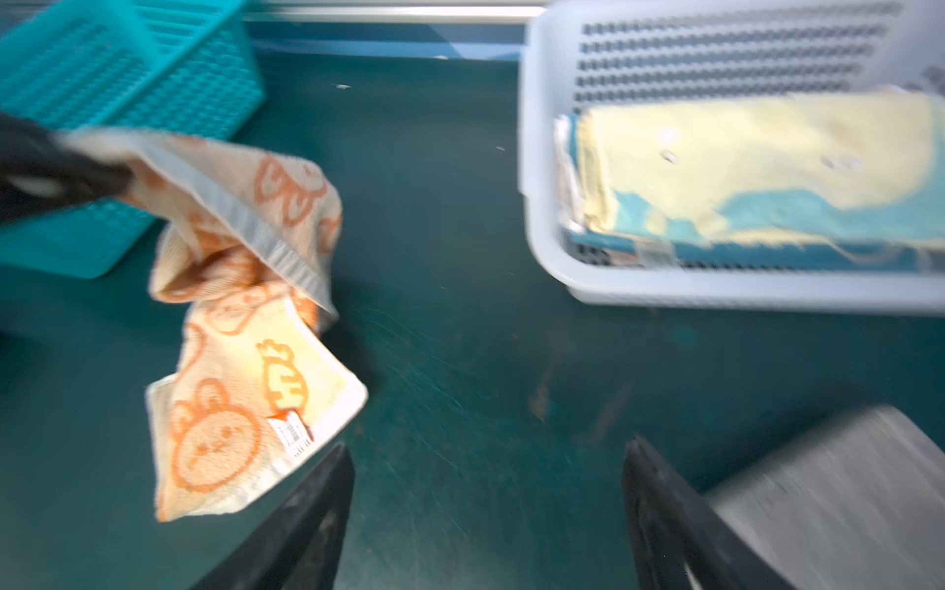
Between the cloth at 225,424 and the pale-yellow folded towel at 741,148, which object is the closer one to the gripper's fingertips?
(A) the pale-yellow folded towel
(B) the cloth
(B) the cloth
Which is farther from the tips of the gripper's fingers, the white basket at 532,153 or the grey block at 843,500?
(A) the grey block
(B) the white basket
(A) the grey block
